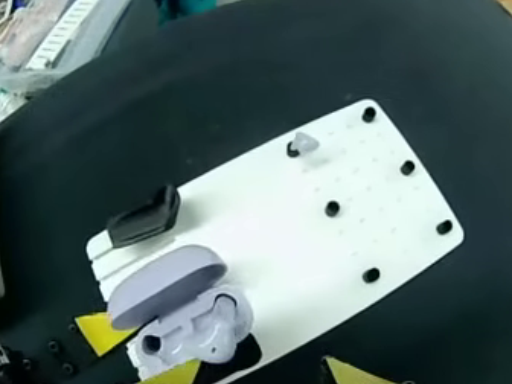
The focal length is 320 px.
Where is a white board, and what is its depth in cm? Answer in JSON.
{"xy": [297, 261], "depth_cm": 24.6}
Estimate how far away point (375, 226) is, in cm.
24.9
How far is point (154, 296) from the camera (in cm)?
10.3
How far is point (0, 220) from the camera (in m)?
0.28
